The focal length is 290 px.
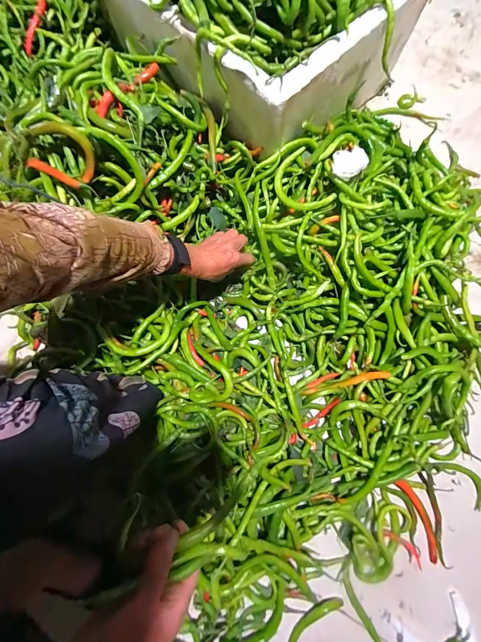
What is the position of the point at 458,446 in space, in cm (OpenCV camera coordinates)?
(43.0, 24.2, 59.8)

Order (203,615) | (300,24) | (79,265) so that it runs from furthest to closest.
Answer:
1. (203,615)
2. (300,24)
3. (79,265)

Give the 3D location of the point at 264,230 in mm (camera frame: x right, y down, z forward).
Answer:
(49, -185, 579)

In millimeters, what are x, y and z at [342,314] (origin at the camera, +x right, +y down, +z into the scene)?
(193, -16, 556)

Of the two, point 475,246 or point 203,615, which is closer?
point 203,615

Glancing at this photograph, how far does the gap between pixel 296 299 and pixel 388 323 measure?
0.574 ft

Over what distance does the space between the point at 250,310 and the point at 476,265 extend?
53.8 centimetres

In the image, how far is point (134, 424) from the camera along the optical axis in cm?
34.9

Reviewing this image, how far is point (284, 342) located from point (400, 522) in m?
0.401

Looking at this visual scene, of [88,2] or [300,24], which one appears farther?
[88,2]

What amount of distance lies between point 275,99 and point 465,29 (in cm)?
79.9

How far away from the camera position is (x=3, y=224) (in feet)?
0.790

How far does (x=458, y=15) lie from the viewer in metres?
0.775

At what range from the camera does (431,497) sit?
0.592 meters

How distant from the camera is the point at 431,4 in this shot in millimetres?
786

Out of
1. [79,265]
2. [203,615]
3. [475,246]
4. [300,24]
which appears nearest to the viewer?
[79,265]

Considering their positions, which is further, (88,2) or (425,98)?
(425,98)

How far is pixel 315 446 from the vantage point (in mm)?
592

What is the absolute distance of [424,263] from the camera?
51.0cm

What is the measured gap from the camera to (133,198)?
1.731 feet

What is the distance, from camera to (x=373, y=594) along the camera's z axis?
1.960 feet

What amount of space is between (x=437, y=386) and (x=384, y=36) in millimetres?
663

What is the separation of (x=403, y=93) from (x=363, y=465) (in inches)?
36.39
